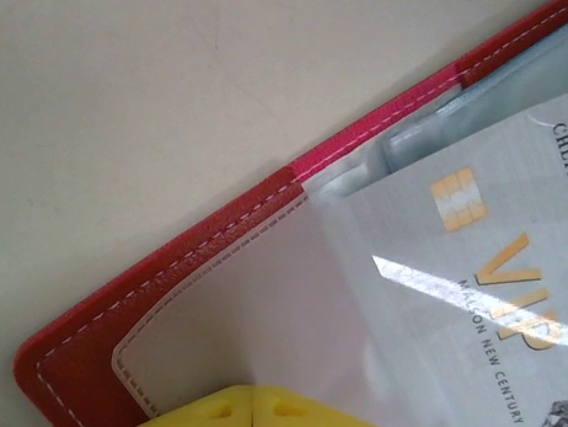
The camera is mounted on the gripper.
### Find the depth of pixel x=326, y=53. Report lengths in millimetres.
The camera is 93 mm from pixel x=326, y=53.

### How much further from the camera does pixel x=478, y=307 appear to be than pixel x=17, y=358 (millimetres)?
It's 34 mm farther away.

### What is the distance between pixel x=478, y=307 and pixel x=326, y=53, measured point to point (millimetres)?
That's roughly 62 mm.

### How far is it from pixel x=498, y=336 over to pixel x=197, y=154 (millimetres)?
Around 77 mm.

### Of pixel x=498, y=336 and pixel x=247, y=420, which lies nearer to the camera?
Pixel x=247, y=420.

### Depth estimate for pixel x=23, y=362, please. Report lengths in millimetres.
73 mm, roughly.

### camera to pixel x=197, y=154 distance pls
Report lengths in millimetres.
Approximately 83 mm.

### Can you estimate how far pixel x=23, y=362 is from pixel x=17, y=358 (millimetres)?
Straight line: 1 mm.

